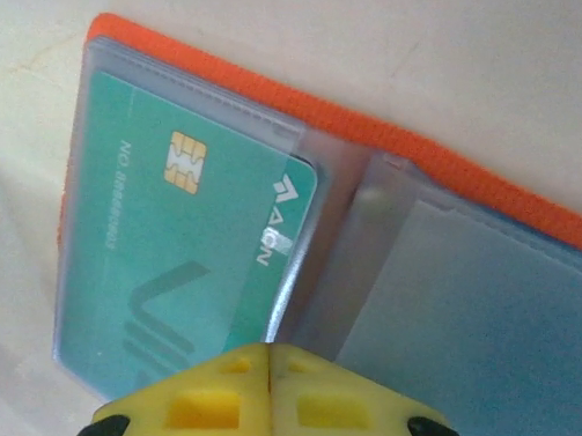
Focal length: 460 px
Q: Estimate the camera's range to the surface at column 488, row 47. Give it in cm. Digits only.
A: 7.2
Q: distance the surface at column 307, row 164 and the surface at column 402, row 425
Give it in cm. Digits only.
A: 4.2
Q: From where this photo was taken, how far away is the open card holder at column 219, row 67 (cm)? Digits only.
A: 9.0
Q: Where along the depth axis is the surface at column 361, row 27, counting from the camera (cm)? Digits only.
A: 7.8
Q: What's the camera depth reading for the surface at column 402, row 425 (cm)? Digits only.
A: 6.4
Q: What's the range from the camera to the surface at column 488, row 233 (cm)? Digits only.
A: 7.6
Q: What's the camera's distance to the surface at column 493, row 83 (cm)? Digits only.
A: 7.3
